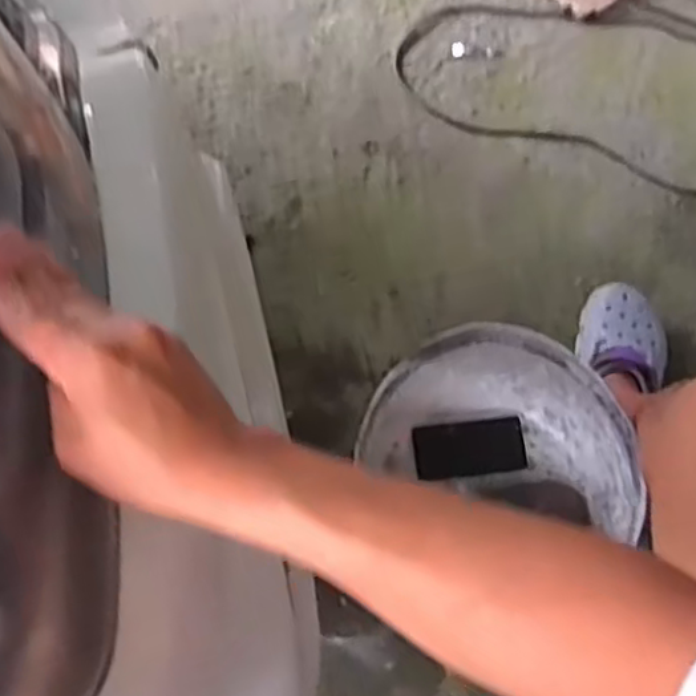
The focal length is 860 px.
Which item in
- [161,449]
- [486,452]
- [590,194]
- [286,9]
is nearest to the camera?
[161,449]

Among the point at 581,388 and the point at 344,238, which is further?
the point at 344,238

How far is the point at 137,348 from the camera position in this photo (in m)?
0.427

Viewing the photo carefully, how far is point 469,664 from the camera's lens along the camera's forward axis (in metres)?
0.420

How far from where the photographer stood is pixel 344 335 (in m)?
1.246

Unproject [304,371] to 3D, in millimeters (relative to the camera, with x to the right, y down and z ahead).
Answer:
(-60, 34, 1218)

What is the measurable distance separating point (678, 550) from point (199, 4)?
120.4 cm

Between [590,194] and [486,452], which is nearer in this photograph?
[486,452]

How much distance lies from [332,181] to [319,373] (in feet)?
1.037

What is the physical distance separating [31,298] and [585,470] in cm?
73.5

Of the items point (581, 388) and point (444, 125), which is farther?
point (444, 125)

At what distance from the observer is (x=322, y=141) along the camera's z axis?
4.479 ft

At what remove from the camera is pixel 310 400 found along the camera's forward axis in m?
1.202

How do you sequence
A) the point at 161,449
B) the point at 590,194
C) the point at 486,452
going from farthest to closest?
1. the point at 590,194
2. the point at 486,452
3. the point at 161,449

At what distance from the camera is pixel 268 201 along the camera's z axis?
1.339m

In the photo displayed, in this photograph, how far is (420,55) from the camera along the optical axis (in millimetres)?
1398

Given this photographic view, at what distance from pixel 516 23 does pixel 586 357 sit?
63.6 centimetres

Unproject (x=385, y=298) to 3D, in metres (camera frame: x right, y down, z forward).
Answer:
(0.057, -0.072, 1.270)

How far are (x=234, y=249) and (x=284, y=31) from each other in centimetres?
68.4

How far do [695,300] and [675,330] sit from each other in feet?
0.165

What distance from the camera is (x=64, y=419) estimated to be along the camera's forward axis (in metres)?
0.427

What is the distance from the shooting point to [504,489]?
3.324 feet

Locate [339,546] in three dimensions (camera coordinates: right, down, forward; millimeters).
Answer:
(-4, 97, 417)
